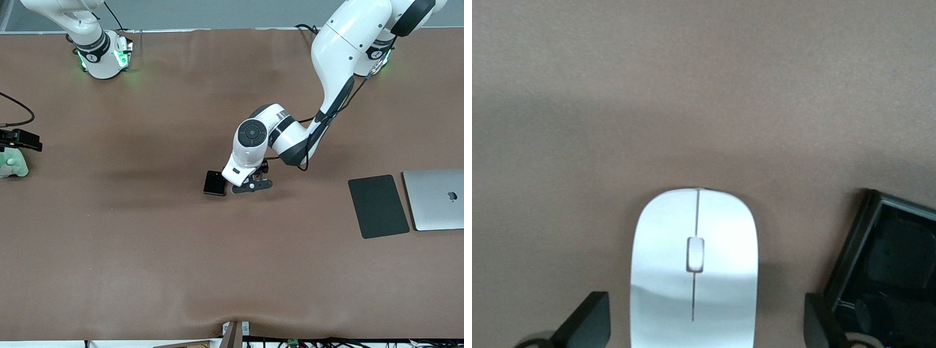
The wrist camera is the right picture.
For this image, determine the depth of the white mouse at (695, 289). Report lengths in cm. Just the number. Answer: 15.3
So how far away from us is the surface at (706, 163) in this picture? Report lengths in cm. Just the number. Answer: 16.5
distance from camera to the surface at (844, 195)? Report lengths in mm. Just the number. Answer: 164
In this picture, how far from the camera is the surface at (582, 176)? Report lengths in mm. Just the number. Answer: 168
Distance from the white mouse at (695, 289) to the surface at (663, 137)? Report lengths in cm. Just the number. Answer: 7.0
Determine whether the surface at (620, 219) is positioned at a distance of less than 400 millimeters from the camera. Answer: yes
